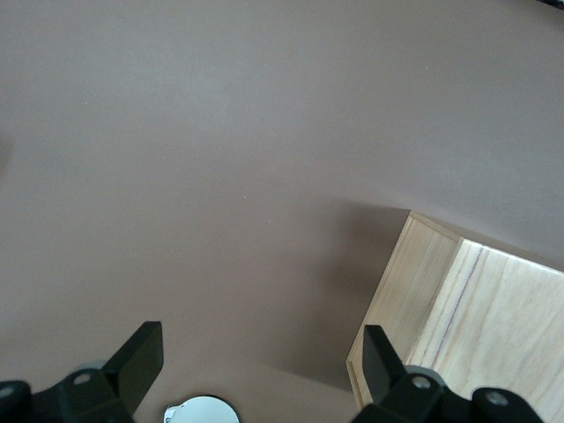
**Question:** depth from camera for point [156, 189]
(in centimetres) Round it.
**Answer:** I'd say 66 centimetres.

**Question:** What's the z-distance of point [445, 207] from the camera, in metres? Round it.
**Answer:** It's roughly 0.66 metres from the lens.

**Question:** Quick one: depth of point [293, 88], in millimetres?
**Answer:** Its depth is about 621 millimetres.

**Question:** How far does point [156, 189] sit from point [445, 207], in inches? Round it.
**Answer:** They're about 22 inches apart.

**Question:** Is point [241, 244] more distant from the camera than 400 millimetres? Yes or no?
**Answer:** yes

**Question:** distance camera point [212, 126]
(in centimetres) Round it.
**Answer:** It's 64 centimetres away.

